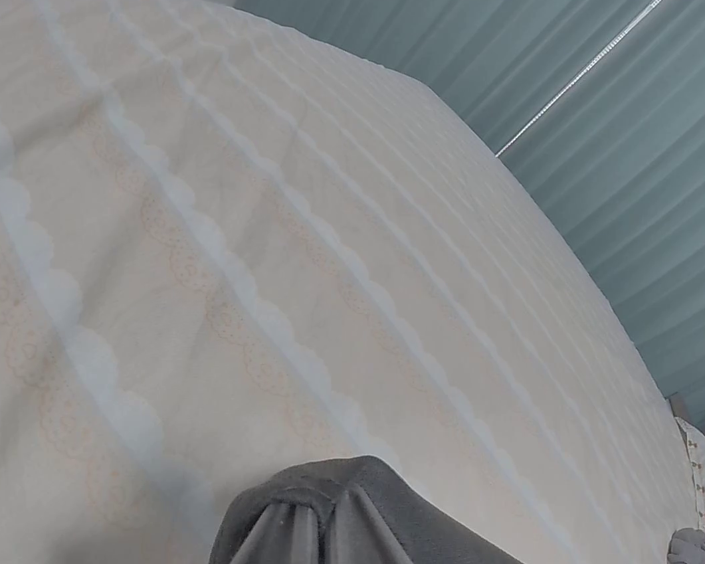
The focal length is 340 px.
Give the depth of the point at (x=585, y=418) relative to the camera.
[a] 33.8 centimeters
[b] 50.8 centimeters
[a] 33.8 centimeters

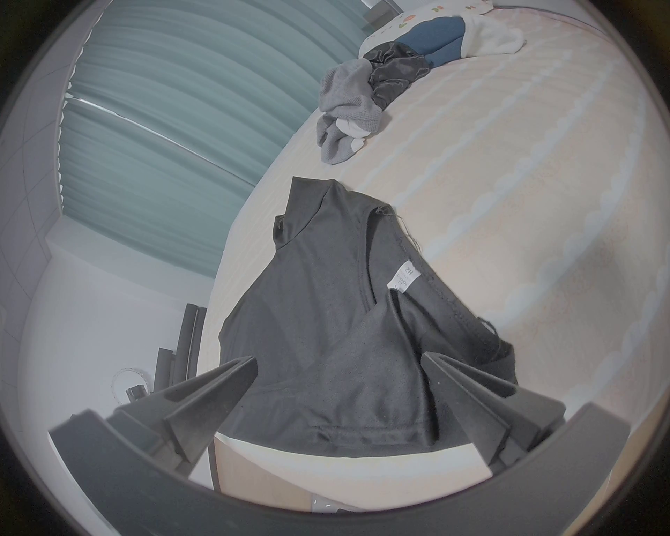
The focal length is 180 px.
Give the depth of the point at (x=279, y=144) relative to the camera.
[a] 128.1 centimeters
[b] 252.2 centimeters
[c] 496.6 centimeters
[a] 128.1 centimeters

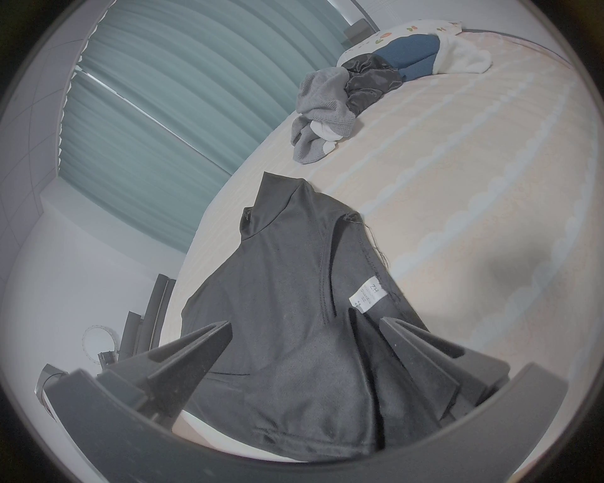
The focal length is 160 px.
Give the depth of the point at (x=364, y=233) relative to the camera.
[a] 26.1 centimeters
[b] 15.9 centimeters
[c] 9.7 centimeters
[b] 15.9 centimeters

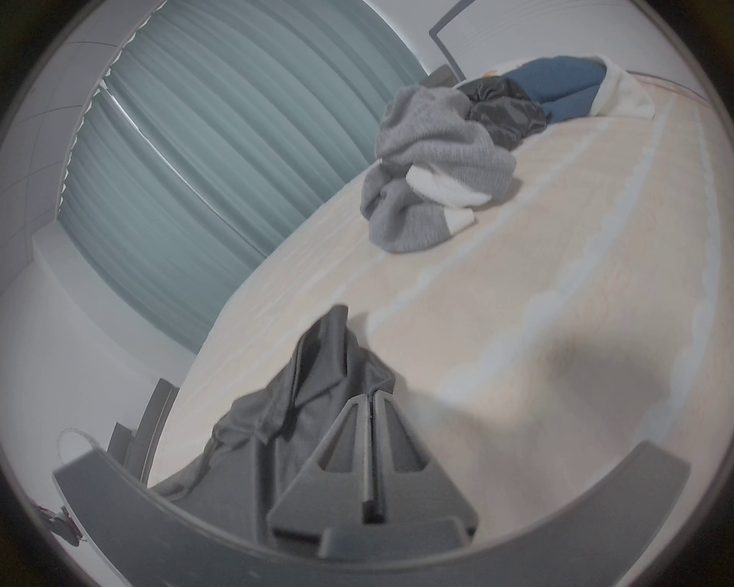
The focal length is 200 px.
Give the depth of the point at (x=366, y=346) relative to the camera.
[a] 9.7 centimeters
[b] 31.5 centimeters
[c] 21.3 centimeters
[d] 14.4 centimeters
[d] 14.4 centimeters

